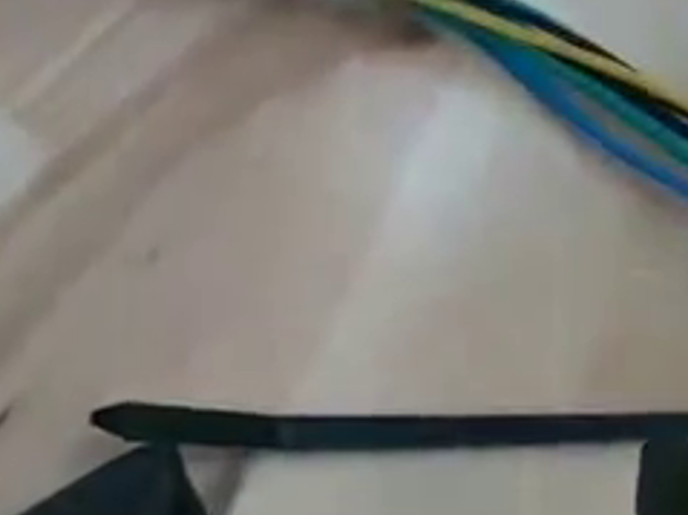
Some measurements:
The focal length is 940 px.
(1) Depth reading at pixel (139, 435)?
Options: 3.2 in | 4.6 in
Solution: 4.6 in
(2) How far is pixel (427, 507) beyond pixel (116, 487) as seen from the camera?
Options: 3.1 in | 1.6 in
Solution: 1.6 in
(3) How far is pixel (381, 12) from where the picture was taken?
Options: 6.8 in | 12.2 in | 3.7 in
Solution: 6.8 in
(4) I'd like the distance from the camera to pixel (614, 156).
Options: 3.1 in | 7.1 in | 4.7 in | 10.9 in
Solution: 7.1 in
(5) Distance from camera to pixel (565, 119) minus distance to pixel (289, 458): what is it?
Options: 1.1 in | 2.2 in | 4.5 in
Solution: 2.2 in
